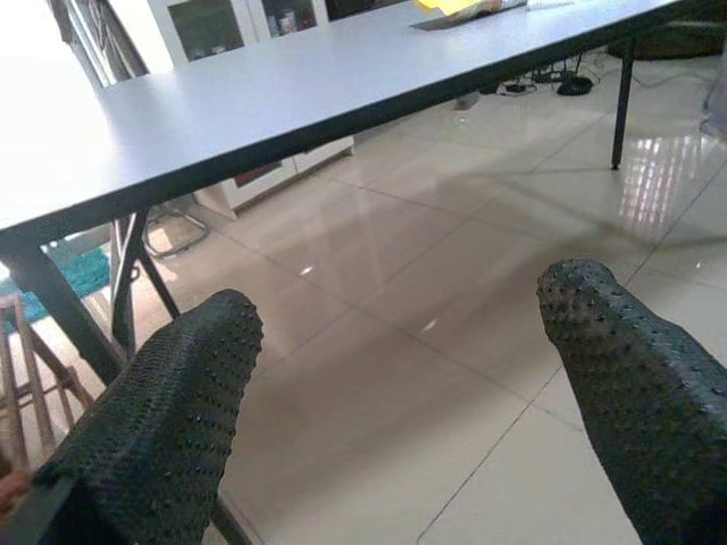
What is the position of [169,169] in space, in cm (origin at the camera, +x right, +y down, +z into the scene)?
(-16.3, -8.7, 38.6)

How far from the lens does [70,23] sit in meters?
1.48

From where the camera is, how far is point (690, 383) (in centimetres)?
6.1

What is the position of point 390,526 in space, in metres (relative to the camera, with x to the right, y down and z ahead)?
(0.045, 0.422, 0.764)

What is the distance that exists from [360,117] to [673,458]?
0.41 metres

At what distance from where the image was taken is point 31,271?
1.277 ft

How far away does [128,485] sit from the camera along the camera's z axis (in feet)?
0.18

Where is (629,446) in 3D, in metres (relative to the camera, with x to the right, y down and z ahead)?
(0.041, 0.027, 0.070)

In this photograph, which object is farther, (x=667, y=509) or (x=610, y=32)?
(x=610, y=32)

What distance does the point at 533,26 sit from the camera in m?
0.56

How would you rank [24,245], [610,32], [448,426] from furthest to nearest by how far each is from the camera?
[448,426], [610,32], [24,245]

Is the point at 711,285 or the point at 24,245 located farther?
the point at 711,285

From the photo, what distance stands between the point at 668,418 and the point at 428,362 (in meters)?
0.96

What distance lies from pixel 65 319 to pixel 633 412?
48.0cm

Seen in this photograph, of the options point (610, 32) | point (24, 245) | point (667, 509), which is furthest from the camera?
point (610, 32)

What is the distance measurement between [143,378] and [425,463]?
0.85 meters

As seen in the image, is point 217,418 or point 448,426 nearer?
point 217,418

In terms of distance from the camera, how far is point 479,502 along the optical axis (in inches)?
30.14

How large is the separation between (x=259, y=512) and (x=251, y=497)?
1.31 inches

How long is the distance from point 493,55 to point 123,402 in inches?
20.39

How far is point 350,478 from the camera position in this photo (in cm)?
83.7

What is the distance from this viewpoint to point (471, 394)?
0.93 metres

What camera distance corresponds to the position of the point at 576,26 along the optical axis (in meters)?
0.52
